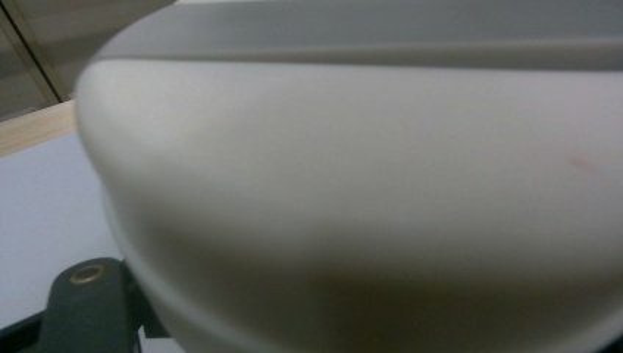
Q: Is it more than 40 cm from the camera to the point at <28, 52>? Write 1 for yes and 0 for no.
A: 1
Q: which one is more distant the point at <77, 71> or the point at <22, 128>
A: the point at <77, 71>
Q: In this image, which is closer: the point at <75, 221> or the point at <24, 71>?
A: the point at <75, 221>
Q: Which is nearer to the camera, would you say: the point at <9, 178> or the point at <27, 230>?
A: the point at <27, 230>
Q: How much is the distance from the point at <28, 52> to the point at <77, 71>? Use centimetres. Roughly is fine.
A: 14 cm
